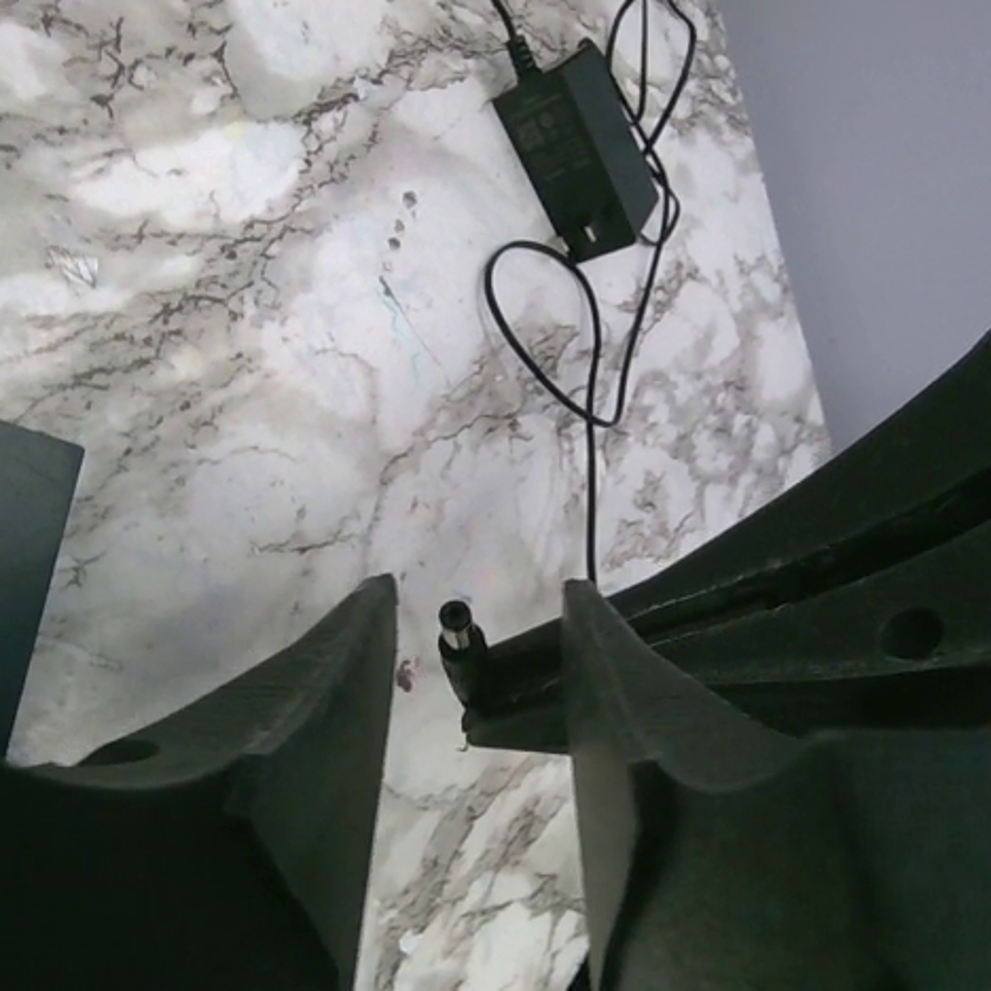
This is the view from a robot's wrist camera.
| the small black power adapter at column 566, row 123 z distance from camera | 31.6 centimetres |
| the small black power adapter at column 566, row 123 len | 7.2 centimetres |
